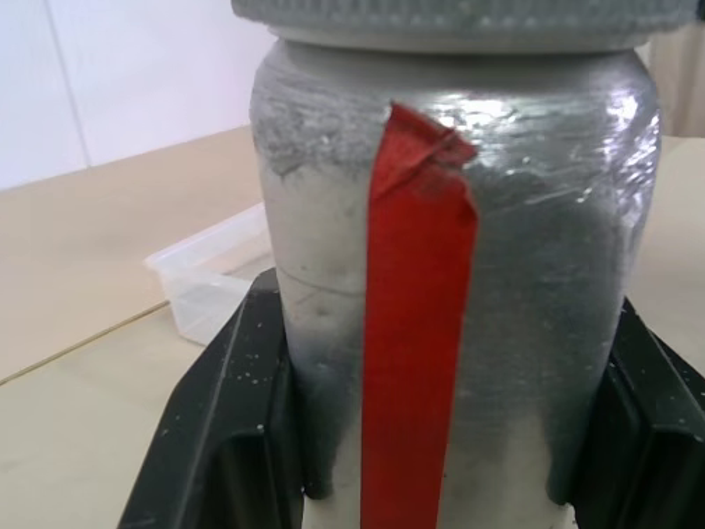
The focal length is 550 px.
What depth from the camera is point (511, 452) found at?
6.4 cm

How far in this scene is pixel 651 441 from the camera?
5.9cm

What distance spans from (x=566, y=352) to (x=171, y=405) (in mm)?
45

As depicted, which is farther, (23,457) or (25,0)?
(25,0)

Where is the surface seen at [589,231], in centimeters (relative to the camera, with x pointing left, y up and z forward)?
(-2.4, 0.3, 5.5)

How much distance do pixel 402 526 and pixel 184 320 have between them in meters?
0.222

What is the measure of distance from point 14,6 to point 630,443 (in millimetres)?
666

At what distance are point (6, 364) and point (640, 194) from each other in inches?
11.49

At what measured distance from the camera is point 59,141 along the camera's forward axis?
0.596 m

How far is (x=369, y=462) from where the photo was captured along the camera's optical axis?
0.064 meters

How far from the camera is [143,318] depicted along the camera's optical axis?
0.299m

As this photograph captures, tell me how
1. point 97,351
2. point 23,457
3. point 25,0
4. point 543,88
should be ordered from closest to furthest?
1. point 543,88
2. point 23,457
3. point 97,351
4. point 25,0

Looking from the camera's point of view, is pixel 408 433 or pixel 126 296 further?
pixel 126 296

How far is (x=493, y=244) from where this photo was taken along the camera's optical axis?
0.179ft

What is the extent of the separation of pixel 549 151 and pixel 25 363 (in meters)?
0.282

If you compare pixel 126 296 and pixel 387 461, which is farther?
pixel 126 296

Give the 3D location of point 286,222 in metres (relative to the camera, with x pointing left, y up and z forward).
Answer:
(0.007, 0.005, 0.061)

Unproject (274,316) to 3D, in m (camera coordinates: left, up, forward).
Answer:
(0.010, -0.007, 0.074)

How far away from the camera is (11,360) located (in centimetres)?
26.8

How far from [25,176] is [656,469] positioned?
650mm

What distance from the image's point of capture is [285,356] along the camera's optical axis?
6.9 cm

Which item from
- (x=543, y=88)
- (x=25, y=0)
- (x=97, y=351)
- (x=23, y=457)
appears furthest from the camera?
(x=25, y=0)

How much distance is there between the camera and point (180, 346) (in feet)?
0.901
